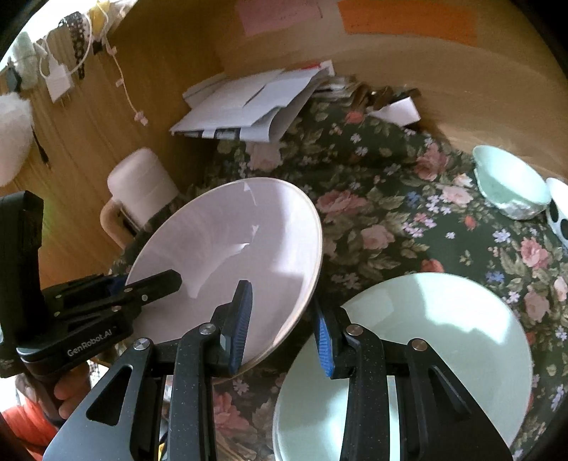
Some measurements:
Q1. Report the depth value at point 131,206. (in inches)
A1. 9 inches

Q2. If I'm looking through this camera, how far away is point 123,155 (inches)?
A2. 10 inches

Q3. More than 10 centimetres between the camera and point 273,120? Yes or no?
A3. yes

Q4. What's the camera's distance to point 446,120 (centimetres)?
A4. 23 centimetres

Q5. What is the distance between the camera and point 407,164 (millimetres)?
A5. 247 millimetres

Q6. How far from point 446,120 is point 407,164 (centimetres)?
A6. 12 centimetres

